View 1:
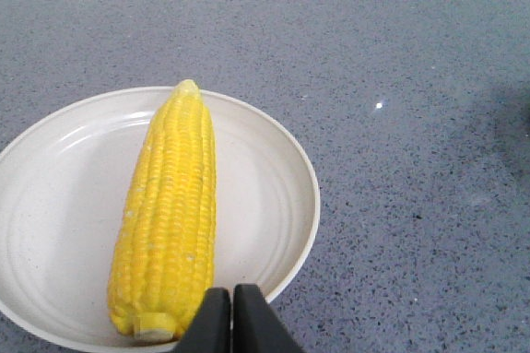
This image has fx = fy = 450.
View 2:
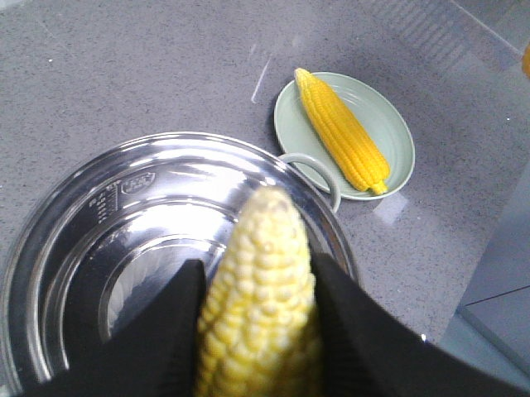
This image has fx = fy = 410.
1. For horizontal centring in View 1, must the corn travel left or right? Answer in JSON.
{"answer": "right"}
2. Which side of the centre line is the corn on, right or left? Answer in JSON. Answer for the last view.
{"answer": "right"}
